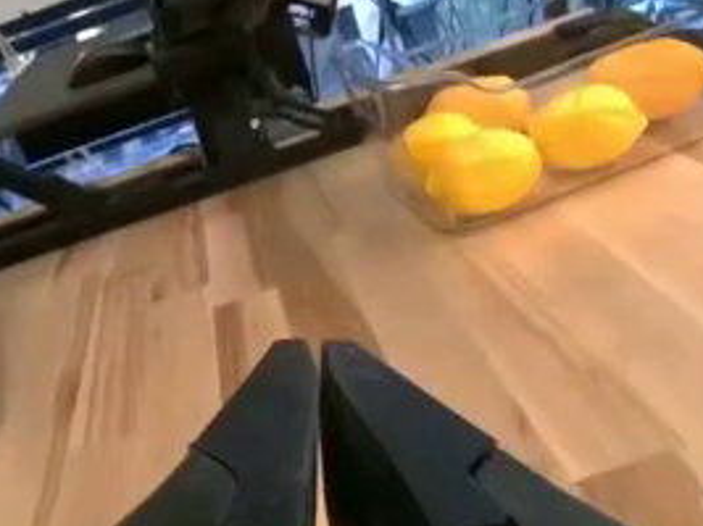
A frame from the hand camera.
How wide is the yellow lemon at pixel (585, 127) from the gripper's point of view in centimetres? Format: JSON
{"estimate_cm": 6.3}
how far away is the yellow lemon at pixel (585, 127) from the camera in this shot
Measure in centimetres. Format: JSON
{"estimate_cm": 53.2}
